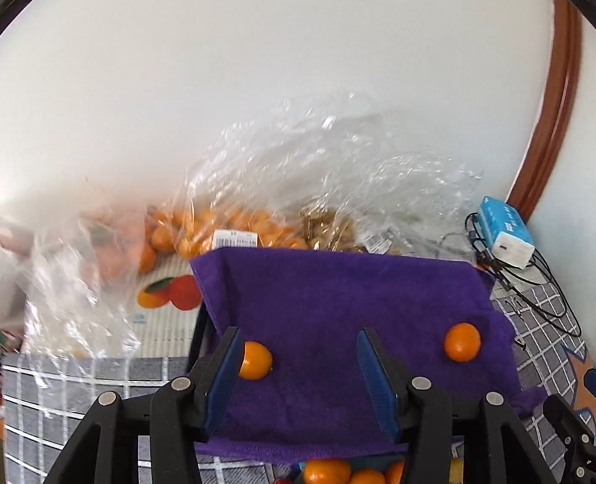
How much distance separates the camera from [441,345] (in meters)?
0.242

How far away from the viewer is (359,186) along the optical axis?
344mm

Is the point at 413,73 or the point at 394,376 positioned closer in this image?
the point at 394,376

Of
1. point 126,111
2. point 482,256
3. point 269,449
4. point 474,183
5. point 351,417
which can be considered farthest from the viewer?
point 482,256

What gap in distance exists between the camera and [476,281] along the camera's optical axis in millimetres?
280

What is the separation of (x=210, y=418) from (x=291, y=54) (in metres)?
0.358

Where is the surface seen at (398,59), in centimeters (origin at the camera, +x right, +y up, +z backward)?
(14.0, 26.4, -28.7)

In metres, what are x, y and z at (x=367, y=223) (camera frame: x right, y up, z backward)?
(0.088, 0.024, -0.324)

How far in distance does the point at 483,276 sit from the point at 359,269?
0.637 feet

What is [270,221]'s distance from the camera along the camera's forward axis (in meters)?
0.320

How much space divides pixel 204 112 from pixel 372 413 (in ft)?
1.269

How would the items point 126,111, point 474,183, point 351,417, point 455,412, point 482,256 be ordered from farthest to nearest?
point 482,256, point 474,183, point 126,111, point 351,417, point 455,412

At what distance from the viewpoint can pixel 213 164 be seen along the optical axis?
11.78 inches

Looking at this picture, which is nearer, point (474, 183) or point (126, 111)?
point (126, 111)

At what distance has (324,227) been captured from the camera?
0.332m

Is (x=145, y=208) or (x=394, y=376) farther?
(x=145, y=208)

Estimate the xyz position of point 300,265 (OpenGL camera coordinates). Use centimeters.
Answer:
(0.3, -2.6, -28.8)

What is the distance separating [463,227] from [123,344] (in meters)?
0.554

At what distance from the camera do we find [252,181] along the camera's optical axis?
1.061 feet

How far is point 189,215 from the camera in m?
0.308

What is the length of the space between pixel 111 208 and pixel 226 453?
323 mm

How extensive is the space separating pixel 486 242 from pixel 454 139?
200 millimetres

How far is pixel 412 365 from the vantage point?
0.736ft
